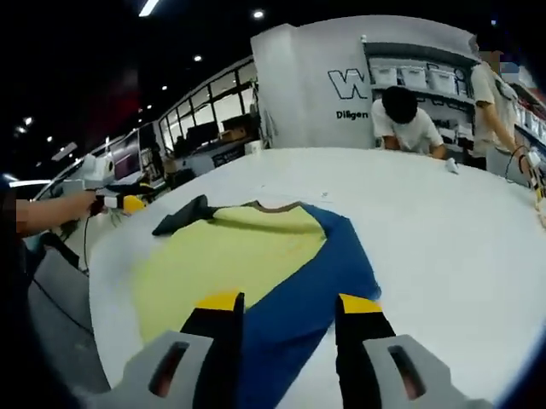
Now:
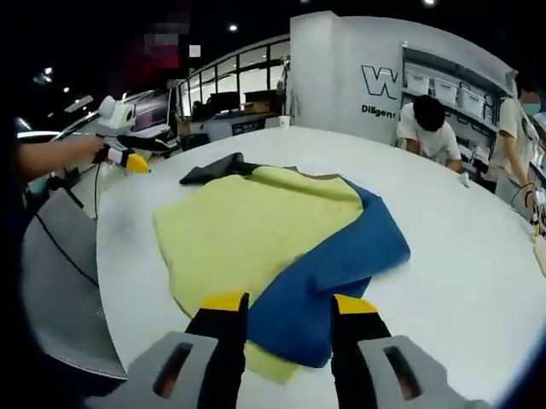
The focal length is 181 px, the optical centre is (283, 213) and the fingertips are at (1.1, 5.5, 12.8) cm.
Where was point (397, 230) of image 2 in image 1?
[364, 258]
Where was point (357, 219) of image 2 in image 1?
[318, 252]
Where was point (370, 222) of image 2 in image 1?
[333, 254]
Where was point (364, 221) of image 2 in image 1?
[327, 254]
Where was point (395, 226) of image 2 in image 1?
[362, 253]
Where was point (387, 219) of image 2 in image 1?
[353, 246]
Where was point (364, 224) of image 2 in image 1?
[327, 257]
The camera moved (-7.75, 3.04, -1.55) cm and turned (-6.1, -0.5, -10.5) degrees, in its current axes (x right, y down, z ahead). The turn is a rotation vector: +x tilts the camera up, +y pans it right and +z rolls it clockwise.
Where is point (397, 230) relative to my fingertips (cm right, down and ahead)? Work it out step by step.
Match in image 1: (364, 258)
Lens distortion: too large to triangulate
Depth by eye ~ 24.6 cm
Right of the camera ~ 18.0 cm
Down from the camera ~ 2.8 cm
Offset = (right, down, depth) - fingertips = (18.0, 2.8, 24.6) - (1.1, 5.5, 12.8) = (16.9, -2.7, 11.8) cm
Is that point where the fingertips would close? no
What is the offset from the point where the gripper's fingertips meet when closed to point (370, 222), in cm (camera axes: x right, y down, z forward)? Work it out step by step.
Match in image 1: (333, 254)
Lens distortion: too large to triangulate
Depth by eye ~ 25.9 cm
Right of the camera ~ 13.6 cm
Down from the camera ~ 1.5 cm
Offset = (right, down, depth) - fingertips = (13.6, 1.5, 25.9) - (1.1, 5.5, 12.8) = (12.5, -4.0, 13.1) cm
Is that point where the fingertips would close? no
